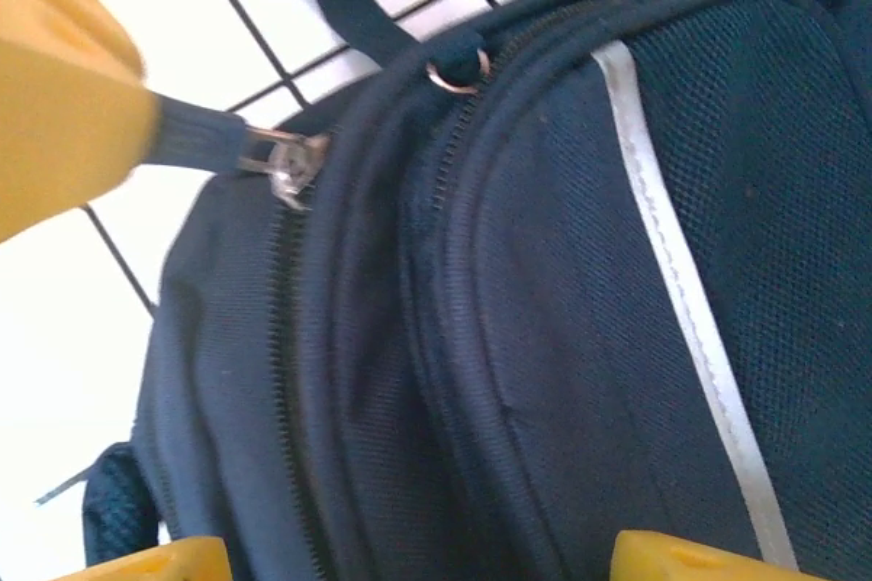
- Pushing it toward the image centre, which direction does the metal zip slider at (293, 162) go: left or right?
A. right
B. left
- A. right
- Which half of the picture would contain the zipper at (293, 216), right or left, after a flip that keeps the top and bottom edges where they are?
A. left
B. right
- B. right
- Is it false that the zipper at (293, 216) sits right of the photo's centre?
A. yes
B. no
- A. yes
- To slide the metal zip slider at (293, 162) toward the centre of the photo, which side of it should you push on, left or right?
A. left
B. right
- A. left
